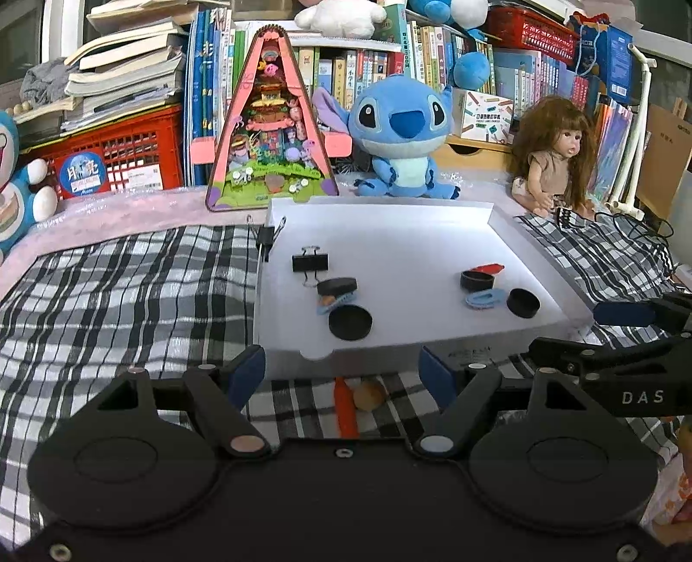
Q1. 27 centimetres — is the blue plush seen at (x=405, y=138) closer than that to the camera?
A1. No.

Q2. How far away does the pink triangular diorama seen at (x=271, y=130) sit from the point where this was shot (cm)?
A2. Roughly 38.2 centimetres.

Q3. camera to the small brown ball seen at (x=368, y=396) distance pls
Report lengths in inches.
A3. Roughly 7.4 inches.

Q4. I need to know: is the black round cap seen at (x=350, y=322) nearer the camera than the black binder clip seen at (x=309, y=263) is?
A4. Yes.

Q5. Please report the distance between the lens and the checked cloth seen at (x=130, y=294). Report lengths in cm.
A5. Roughly 24.6 centimetres.

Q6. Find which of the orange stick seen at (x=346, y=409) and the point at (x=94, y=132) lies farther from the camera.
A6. The point at (x=94, y=132).

